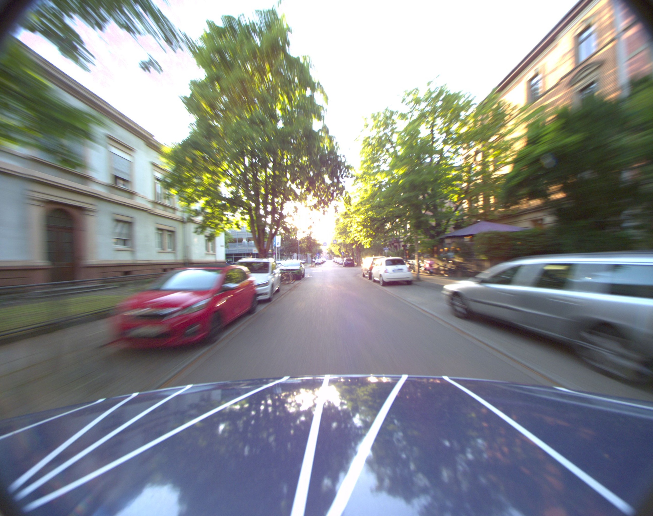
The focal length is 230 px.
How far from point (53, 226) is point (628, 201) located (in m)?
21.2

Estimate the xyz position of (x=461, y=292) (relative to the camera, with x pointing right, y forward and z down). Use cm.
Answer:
(304, 522, 73)

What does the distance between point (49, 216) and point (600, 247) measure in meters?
20.4

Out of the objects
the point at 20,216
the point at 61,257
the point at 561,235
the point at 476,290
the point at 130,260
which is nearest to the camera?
the point at 476,290

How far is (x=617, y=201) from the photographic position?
6.42 metres

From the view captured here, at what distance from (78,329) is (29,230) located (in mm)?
7305

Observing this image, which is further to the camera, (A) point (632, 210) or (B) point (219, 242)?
(B) point (219, 242)

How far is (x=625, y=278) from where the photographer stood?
8.80 ft

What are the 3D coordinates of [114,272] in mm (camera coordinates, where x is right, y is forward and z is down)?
(-11476, 12330, 624)

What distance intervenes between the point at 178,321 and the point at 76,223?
12033 mm

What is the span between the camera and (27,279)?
28.9 ft

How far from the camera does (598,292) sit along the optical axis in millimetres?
2821

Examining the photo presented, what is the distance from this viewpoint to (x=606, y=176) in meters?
6.68

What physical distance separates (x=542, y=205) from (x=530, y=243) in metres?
4.14

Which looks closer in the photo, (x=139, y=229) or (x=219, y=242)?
(x=139, y=229)

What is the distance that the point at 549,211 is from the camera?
8495mm

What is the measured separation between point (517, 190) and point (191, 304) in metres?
10.4

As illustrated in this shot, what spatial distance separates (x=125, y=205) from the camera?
42.9 feet

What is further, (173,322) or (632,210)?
(632,210)

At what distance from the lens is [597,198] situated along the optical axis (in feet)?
21.5

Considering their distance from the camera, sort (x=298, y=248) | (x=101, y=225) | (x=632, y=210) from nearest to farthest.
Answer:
(x=632, y=210) → (x=101, y=225) → (x=298, y=248)

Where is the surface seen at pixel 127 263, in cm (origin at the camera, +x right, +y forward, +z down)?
(-1157, 1327, 15)

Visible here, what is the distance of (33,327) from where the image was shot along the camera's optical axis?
550 centimetres
